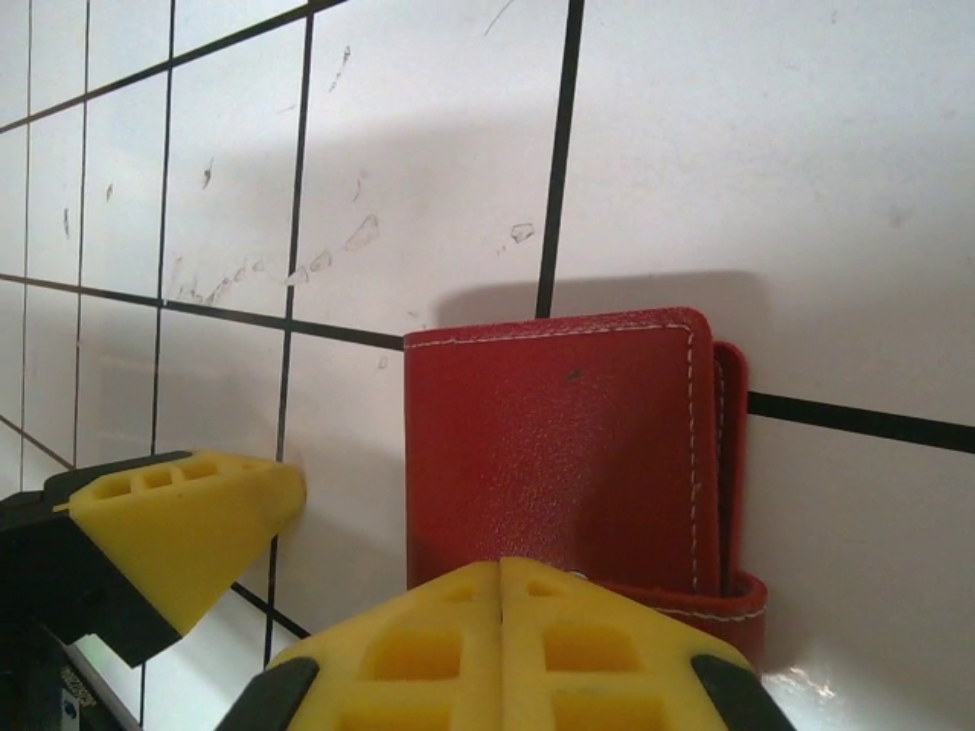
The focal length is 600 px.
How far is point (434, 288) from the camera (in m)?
0.156
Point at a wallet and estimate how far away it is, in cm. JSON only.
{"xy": [556, 457], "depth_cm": 11.3}
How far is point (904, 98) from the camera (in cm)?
9.2
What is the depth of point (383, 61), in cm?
16.7
